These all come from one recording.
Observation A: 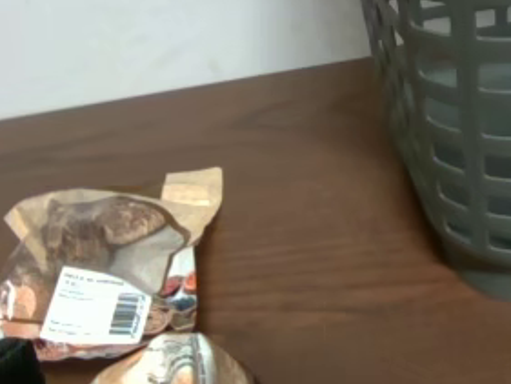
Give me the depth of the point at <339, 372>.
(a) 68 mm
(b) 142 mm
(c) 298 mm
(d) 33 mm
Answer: c
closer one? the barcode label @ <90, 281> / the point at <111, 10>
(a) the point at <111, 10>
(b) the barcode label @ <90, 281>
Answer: b
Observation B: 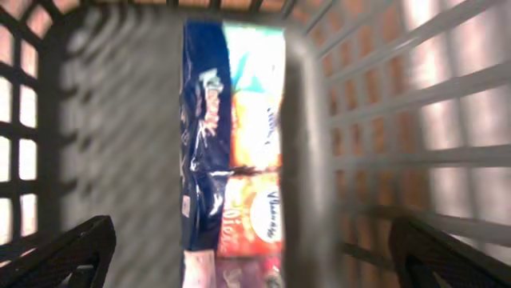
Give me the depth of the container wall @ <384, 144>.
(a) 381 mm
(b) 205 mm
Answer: b
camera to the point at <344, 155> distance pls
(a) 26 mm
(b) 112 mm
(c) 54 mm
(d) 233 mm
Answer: d
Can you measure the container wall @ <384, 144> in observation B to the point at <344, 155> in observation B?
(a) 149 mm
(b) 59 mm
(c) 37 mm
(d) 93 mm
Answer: c
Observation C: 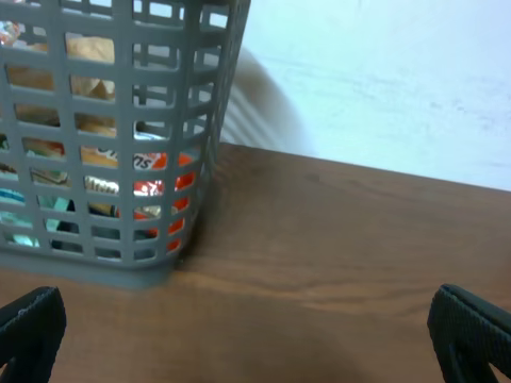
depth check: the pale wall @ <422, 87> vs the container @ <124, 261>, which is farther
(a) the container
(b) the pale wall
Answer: b
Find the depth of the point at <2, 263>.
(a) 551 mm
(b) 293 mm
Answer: b
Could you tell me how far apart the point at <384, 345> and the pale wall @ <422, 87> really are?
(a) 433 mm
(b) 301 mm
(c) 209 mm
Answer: a
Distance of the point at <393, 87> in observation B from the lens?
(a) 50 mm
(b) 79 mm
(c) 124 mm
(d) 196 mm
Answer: d
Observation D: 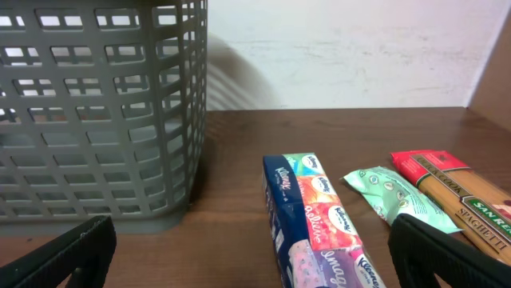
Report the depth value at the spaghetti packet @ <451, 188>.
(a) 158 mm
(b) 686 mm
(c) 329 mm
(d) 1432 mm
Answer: c
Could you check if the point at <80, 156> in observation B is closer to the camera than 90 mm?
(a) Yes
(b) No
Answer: b
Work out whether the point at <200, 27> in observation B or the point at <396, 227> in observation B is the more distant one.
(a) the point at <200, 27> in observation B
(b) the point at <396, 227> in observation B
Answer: a
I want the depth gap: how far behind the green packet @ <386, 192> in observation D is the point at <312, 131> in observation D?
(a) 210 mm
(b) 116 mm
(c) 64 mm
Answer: a
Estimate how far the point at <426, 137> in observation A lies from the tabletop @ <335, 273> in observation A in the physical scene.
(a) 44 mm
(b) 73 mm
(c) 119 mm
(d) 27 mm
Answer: c
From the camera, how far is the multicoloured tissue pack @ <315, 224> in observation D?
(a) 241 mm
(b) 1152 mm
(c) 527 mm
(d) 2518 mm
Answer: a
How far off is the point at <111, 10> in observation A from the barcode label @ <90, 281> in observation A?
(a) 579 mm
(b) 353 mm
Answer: b
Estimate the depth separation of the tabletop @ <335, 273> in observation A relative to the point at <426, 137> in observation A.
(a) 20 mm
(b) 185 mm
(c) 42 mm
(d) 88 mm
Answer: d
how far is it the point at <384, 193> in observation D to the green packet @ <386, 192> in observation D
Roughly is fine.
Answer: 4 mm
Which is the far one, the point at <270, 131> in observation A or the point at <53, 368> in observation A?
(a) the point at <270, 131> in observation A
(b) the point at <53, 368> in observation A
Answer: a
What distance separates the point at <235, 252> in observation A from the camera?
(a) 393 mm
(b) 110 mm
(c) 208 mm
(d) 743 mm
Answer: a
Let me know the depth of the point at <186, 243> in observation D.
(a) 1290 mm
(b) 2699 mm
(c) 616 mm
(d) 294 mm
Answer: d
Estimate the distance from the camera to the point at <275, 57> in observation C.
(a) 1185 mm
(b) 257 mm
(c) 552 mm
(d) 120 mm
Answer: c
